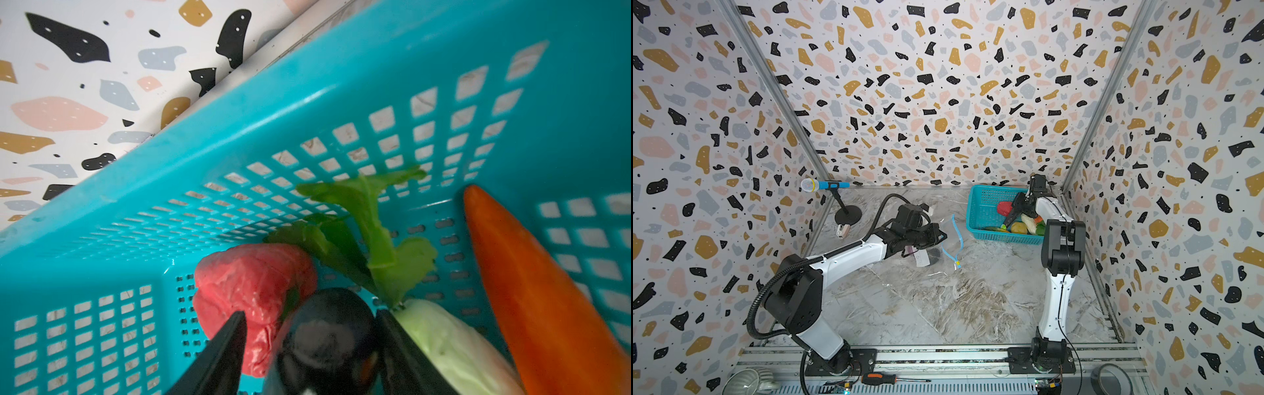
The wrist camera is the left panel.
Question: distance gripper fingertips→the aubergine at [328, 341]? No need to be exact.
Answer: Estimated at 2 centimetres.

